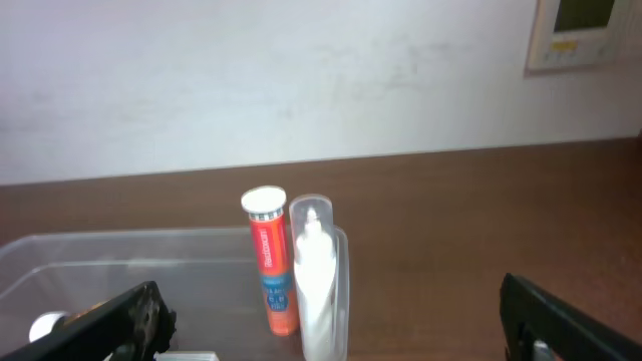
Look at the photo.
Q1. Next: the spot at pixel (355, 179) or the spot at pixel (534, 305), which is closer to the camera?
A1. The spot at pixel (534, 305).

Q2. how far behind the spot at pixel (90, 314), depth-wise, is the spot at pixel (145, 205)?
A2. About 48.6 cm.

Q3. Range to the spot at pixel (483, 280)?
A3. About 33.6 cm.

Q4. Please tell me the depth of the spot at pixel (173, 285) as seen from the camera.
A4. About 33.0 cm.

